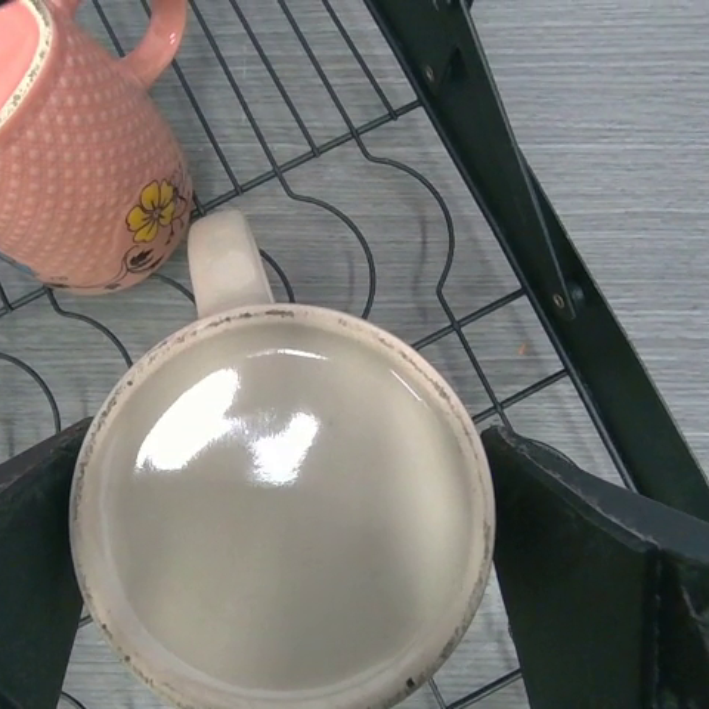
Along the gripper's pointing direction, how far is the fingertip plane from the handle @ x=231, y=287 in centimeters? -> About 1.7 cm.
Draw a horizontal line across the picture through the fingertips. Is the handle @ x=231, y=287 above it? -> Yes.
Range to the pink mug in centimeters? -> About 15.9 cm.
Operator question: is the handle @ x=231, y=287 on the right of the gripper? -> No.
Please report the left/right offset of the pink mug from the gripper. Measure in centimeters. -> 6.9 cm to the left.
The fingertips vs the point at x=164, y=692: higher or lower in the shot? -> Higher.
